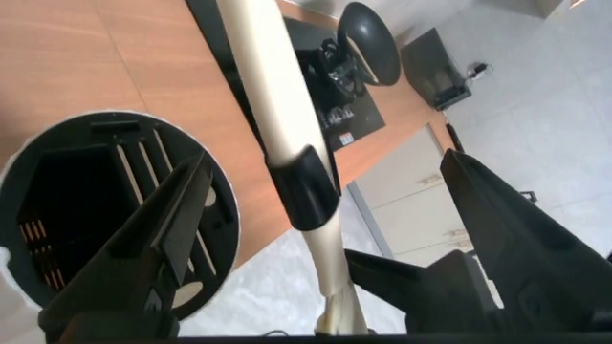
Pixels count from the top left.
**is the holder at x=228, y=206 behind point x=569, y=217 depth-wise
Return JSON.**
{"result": false}

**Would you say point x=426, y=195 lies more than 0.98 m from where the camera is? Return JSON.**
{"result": true}

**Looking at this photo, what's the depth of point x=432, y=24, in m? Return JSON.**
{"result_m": 1.77}

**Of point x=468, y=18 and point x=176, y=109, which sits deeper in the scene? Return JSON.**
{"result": "point x=468, y=18"}

